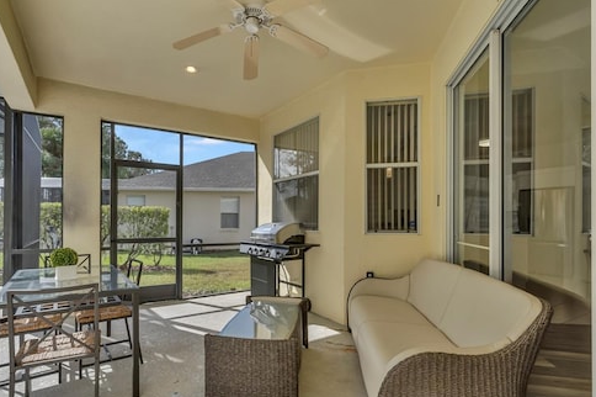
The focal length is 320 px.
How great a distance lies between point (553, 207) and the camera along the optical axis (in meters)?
1.88

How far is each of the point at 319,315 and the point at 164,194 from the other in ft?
9.46

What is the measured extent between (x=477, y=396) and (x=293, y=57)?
10.8 ft

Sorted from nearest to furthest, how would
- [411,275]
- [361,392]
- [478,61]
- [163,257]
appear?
1. [361,392]
2. [478,61]
3. [411,275]
4. [163,257]

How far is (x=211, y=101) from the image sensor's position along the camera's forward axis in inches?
186

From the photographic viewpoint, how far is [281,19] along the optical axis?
290 cm

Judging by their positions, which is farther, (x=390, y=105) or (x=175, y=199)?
(x=175, y=199)

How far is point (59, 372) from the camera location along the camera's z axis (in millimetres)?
2111

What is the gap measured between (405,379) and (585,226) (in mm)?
1094

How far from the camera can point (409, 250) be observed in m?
3.79

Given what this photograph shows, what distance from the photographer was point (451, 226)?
3.36m

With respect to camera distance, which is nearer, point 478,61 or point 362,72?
point 478,61

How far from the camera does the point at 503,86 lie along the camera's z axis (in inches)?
97.1

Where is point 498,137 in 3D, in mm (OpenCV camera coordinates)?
(1413, -423, 2442)

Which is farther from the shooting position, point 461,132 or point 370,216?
point 370,216

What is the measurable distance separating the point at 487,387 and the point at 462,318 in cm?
71

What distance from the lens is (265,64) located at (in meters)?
3.68

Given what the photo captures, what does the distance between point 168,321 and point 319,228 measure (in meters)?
2.25

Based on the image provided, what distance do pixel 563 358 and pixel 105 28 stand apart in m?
4.12

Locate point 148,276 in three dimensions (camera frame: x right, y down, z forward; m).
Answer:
(-2.24, 1.17, 4.44)

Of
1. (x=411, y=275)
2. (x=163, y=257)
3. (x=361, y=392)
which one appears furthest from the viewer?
(x=163, y=257)

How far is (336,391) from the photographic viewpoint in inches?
88.5

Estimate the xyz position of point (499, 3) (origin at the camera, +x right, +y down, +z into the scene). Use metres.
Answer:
(1.30, -1.26, 2.30)
